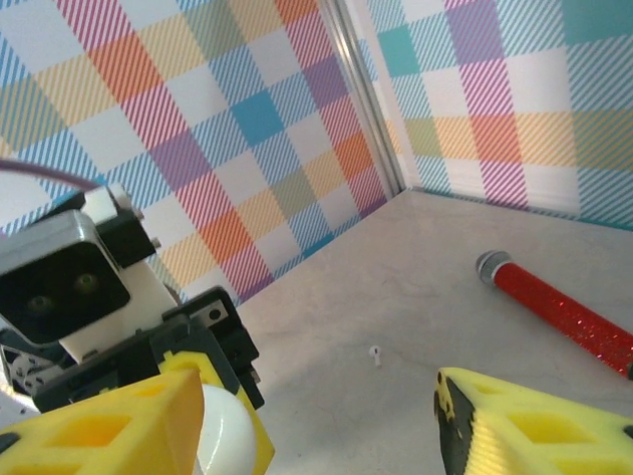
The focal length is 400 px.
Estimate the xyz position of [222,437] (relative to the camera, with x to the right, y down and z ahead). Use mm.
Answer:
(-27, 56, 110)

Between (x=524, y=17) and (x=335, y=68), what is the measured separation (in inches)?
15.81

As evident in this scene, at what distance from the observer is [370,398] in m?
0.487

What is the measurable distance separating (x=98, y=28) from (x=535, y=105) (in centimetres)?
69.7

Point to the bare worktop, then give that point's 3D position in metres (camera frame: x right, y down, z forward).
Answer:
(416, 270), at (0.169, 0.056, 0.665)

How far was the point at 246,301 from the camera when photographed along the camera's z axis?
2.608 ft

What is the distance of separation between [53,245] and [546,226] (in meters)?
0.670

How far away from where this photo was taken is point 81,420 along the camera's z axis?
69 mm

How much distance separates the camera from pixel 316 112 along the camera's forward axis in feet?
2.799

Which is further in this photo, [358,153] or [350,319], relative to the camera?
[358,153]

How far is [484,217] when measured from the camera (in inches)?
28.22

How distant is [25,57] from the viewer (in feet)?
1.951

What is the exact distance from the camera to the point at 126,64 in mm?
661

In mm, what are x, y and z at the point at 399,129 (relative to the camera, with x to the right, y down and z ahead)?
(185, -240, 877)

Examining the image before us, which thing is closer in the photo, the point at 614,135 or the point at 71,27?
the point at 614,135

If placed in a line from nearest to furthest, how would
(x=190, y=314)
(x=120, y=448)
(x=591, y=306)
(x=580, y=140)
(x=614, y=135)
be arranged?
(x=120, y=448) < (x=190, y=314) < (x=591, y=306) < (x=614, y=135) < (x=580, y=140)

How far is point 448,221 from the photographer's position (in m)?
0.753

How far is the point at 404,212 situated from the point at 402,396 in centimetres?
45.8
